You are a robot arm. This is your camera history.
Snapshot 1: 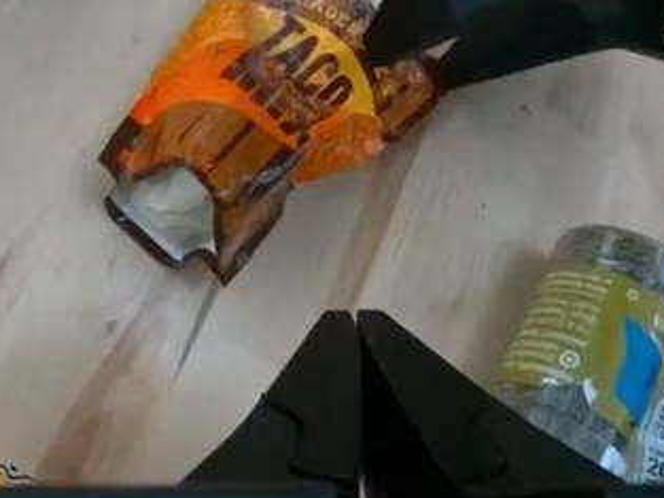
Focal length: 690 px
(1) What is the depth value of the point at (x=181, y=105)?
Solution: 7.0 inches
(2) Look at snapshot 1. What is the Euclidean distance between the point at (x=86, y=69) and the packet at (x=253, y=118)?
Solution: 2.0 inches
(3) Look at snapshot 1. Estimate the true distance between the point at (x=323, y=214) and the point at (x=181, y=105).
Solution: 2.4 inches
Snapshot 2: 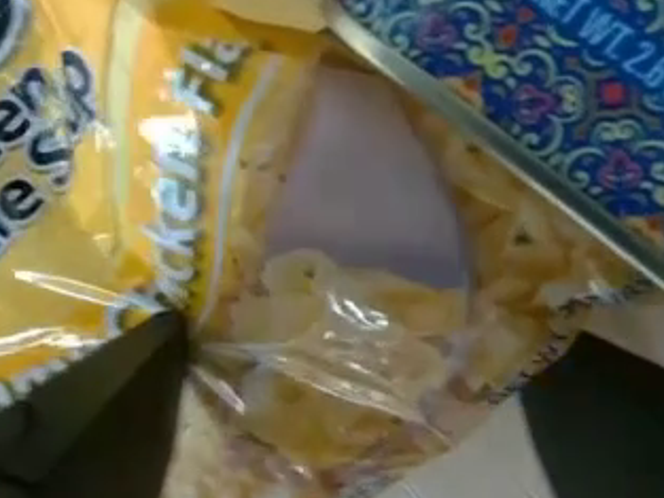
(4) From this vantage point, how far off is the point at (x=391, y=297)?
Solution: 3.1 inches
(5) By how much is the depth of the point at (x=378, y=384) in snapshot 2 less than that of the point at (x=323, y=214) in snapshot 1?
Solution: 5.4 inches
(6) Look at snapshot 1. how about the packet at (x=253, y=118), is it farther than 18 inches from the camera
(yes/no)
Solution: No
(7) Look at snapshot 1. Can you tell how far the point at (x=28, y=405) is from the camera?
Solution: 6.8 inches
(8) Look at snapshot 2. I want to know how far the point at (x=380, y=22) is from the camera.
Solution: 2.7 inches
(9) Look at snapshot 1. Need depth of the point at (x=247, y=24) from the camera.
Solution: 7.6 inches
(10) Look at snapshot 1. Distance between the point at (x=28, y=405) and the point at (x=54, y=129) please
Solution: 2.9 inches
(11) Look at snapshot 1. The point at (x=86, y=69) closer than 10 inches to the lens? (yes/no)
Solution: Yes
